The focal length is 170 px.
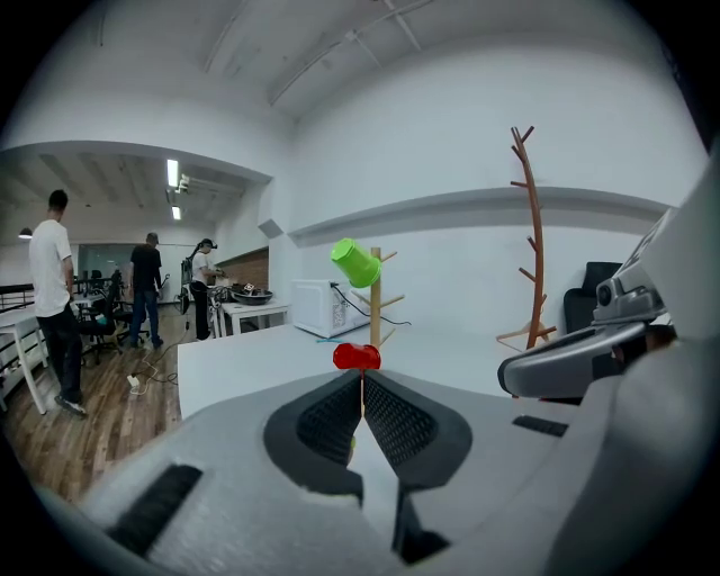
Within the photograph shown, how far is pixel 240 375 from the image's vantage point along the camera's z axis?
0.389 metres

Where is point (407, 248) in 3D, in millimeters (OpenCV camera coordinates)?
(321, -240, 1075)

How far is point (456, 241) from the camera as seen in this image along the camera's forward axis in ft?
2.920

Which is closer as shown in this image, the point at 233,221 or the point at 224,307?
the point at 224,307

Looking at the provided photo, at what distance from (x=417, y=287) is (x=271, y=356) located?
87.6 cm

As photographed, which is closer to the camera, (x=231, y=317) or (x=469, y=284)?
(x=469, y=284)

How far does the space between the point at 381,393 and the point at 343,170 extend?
1.508 m

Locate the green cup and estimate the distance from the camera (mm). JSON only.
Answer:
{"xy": [357, 262], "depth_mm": 277}

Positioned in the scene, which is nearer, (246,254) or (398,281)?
(398,281)

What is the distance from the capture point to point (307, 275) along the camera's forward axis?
174.8 cm

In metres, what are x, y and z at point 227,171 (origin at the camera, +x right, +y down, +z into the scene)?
(-1.381, -1.195, 1.325)

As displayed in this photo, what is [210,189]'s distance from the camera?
8.414 ft

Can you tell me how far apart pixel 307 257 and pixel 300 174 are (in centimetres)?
90.0

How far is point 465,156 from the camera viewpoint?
2.284ft

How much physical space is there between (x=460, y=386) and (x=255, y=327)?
10.516ft

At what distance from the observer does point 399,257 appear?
1.111 metres

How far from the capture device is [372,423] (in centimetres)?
9.0

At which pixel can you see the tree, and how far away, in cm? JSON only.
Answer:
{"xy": [374, 309], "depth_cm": 34.3}

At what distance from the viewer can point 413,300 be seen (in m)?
1.054
